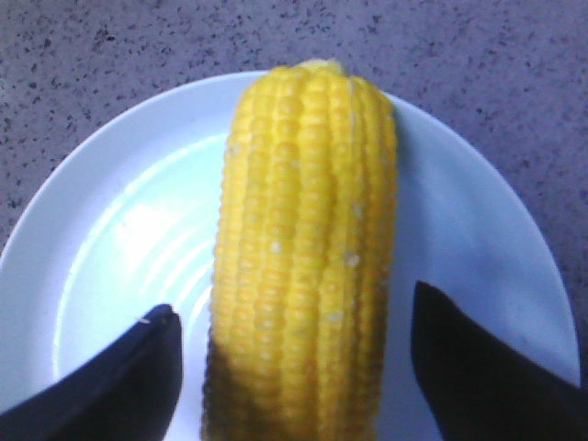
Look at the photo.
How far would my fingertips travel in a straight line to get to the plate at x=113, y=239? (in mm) About 86mm from the plate at x=113, y=239.
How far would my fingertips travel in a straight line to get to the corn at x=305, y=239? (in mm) About 25mm from the corn at x=305, y=239.
